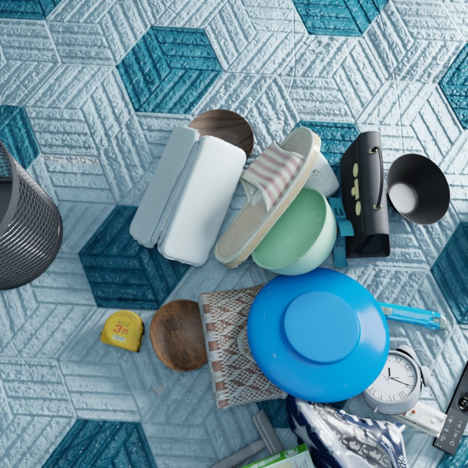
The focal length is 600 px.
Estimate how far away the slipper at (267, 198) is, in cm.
96.5
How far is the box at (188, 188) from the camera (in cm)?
98.0
